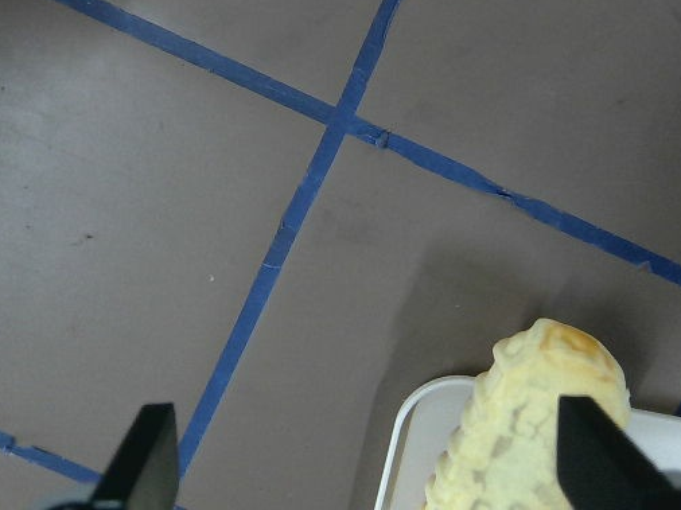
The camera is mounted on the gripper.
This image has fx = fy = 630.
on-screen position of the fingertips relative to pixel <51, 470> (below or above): above
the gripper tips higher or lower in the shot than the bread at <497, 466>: higher
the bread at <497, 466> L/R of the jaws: right
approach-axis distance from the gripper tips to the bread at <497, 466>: 120 millimeters
